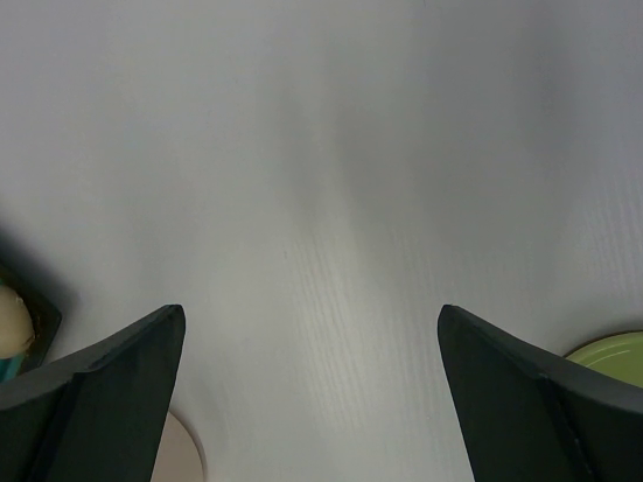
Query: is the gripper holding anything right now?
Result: No, the gap between the fingers is empty.
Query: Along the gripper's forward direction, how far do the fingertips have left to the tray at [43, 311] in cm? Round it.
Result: Approx. 11 centimetres.
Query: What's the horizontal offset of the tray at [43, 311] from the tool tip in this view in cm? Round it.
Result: Left by 20 centimetres.
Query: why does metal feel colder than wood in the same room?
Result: Metal conducts heat away from your skin faster than wood does.
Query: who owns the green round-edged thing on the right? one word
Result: Unknown
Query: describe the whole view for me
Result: Mostly a bare, light grey surface with soft shadows and faint reflections. Two dark gripper fingers come in from the lower left and lower right. A few items are cut off at the edges: a dark container with something pale and rounded in it on the left, a pale round-edged object at the bottom left, and a green round-edged object on the right.
